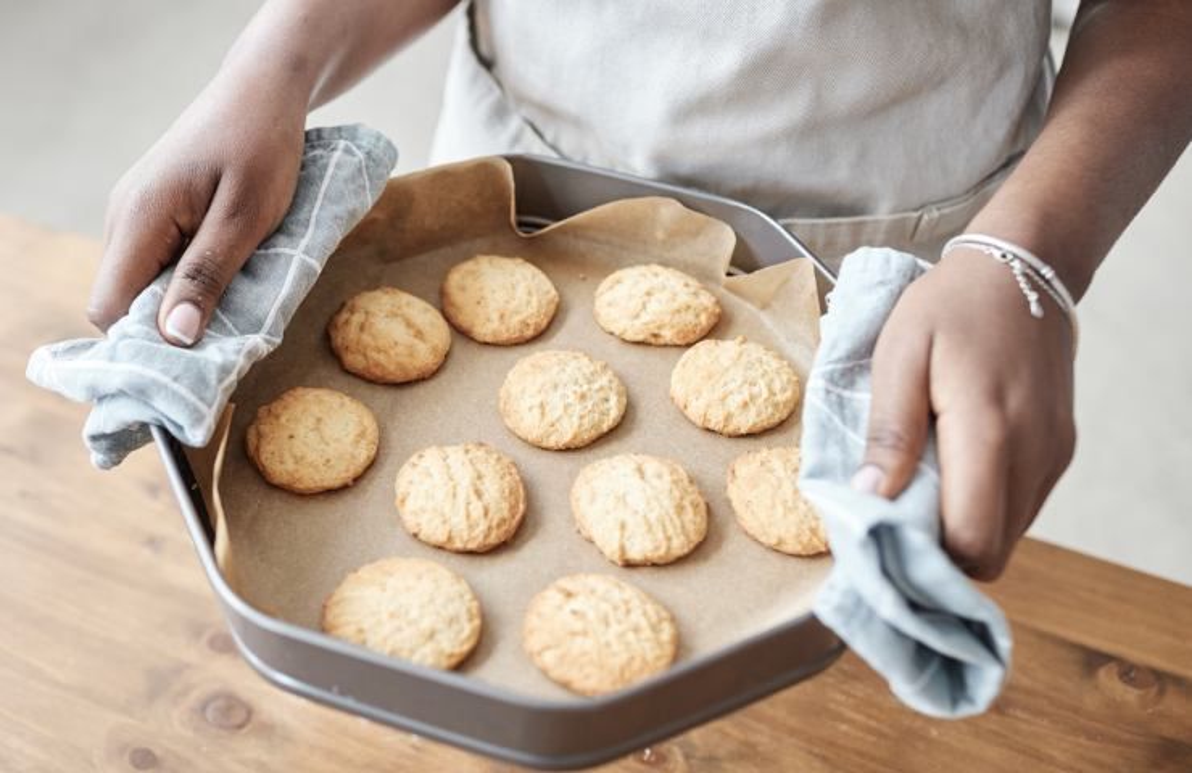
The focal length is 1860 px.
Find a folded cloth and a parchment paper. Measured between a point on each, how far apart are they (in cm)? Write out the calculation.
Folded cloth: at (896, 532), depth ≈ 67.0 cm
Parchment paper: at (466, 411), depth ≈ 84.7 cm
Gap in the image plane ≈ 17.2 cm
Depth gap = 84.7 - 67.0 = 17.7 cm
Total distance = sqrt(gap in the image plane^2 + depth gap^2) = sqrt(17.2^2 + 17.7^2) = 24.7 cm
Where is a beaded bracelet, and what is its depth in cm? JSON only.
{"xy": [1023, 274], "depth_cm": 72.2}
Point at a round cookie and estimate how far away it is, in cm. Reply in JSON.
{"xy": [406, 612], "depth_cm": 73.3}
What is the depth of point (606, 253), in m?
0.905
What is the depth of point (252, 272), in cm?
79.0
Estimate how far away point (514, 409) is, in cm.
83.5
